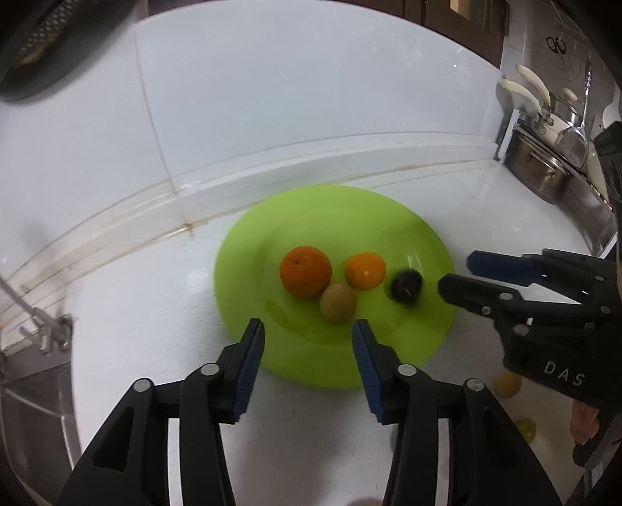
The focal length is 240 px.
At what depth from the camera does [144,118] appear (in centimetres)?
15.9

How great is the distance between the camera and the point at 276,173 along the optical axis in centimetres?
26.8

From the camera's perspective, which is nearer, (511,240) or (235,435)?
(235,435)

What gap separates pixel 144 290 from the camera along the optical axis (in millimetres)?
205

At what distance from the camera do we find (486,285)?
0.326 feet

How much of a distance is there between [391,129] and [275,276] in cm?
27.8

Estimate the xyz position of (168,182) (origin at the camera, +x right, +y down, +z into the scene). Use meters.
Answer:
(-0.156, -0.091, 0.223)

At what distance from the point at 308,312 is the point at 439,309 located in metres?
0.111

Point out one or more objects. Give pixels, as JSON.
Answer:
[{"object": "metal pots", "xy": [538, 173]}]

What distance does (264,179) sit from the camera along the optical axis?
0.266 meters

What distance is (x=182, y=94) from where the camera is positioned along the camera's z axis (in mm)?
162

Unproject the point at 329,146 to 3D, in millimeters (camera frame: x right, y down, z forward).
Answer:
(27, -151, 281)

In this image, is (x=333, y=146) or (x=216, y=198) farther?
(x=333, y=146)

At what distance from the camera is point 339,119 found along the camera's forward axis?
0.849 feet

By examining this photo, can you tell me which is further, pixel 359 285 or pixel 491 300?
pixel 359 285

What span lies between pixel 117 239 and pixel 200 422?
0.269 meters

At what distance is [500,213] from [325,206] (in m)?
0.307

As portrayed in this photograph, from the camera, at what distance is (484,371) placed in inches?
5.99
